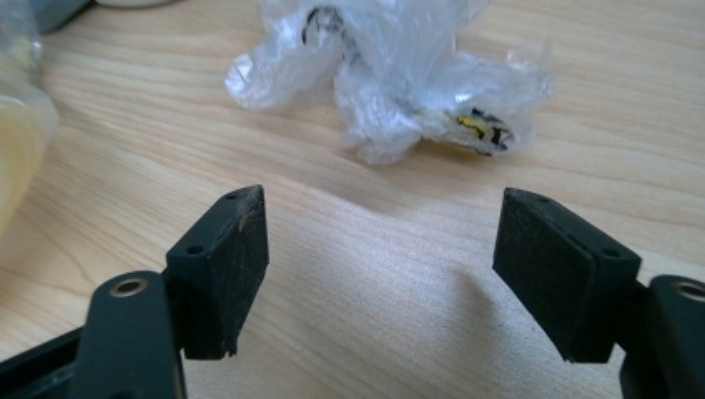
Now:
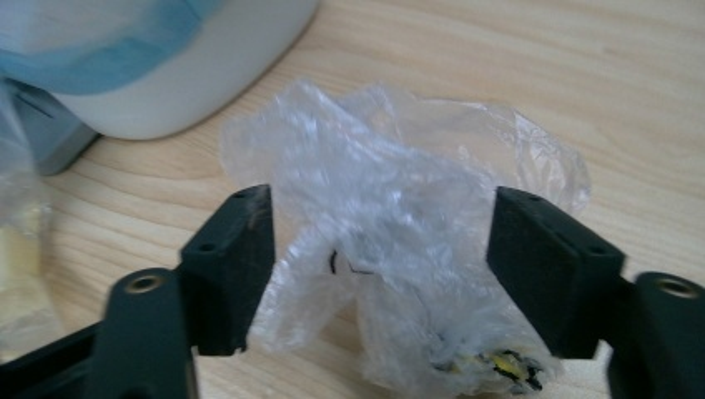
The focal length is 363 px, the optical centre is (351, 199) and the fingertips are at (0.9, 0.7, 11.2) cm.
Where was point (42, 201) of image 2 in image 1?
[33, 40]
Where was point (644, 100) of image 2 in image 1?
out of view
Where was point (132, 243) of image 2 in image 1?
[122, 81]
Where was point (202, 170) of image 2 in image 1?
[192, 28]
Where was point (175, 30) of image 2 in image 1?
out of view
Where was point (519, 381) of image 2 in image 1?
[484, 139]
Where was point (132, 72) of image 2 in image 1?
out of view
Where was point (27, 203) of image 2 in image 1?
[19, 38]
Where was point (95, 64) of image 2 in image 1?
out of view
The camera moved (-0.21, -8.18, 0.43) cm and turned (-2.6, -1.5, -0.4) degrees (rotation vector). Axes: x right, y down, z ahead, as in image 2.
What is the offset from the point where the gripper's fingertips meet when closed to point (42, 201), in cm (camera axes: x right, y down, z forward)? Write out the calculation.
Match in image 1: (33, 40)
Lens distortion: small
Without the rotation = (33, 40) rotated by (2.6, 1.5, 0.4) degrees = (44, 22)
Parallax in y = 22 − 201 = -179 px
Pixels from centre = 22 − 199 = -177 px
Depth = (focal length × move down − pixels from centre × move ahead) / parallax = (363 × (-8.18) − (-177) × 0.43) / (-179) = (-2969.34 − (-76.11)) / (-179) = -2893.23 / (-179) = 16.2 cm
Right of the camera ≈ -14.0 cm
Down from the camera ≈ 0.1 cm
Offset = (right, down, depth) − fingertips = (-14.0, 0.1, 16.2) − (0.9, 0.7, 11.2) = (-14.9, -0.6, 5.0) cm
Between the fingers? no
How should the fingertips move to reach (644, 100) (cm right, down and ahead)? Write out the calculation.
Match in image 1: out of view, so can't triangulate
Depth by eye ≈ 18.7 cm
Right of the camera ≈ 15.3 cm
Down from the camera ≈ -5.1 cm
Offset = (right, down, depth) − fingertips = (15.3, -5.1, 18.7) − (0.9, 0.7, 11.2) = (14.4, -5.8, 7.5) cm
Between the fingers? no
